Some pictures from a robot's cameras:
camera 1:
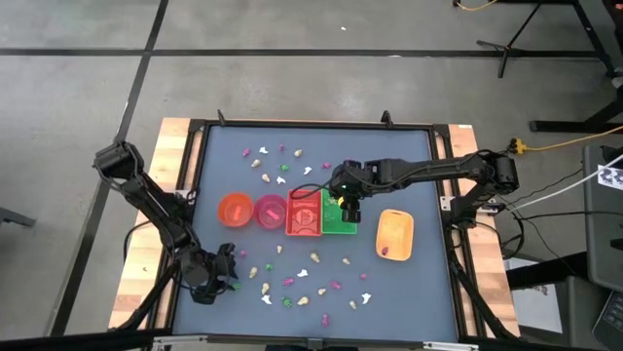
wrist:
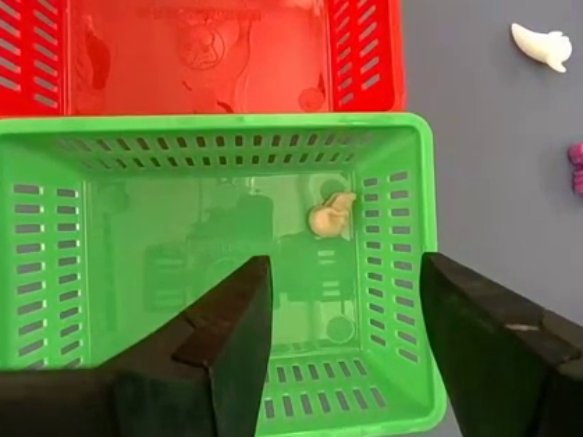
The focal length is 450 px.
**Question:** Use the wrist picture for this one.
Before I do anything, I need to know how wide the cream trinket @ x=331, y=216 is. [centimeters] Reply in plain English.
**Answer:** The cream trinket @ x=331, y=216: about 1.7 centimeters.

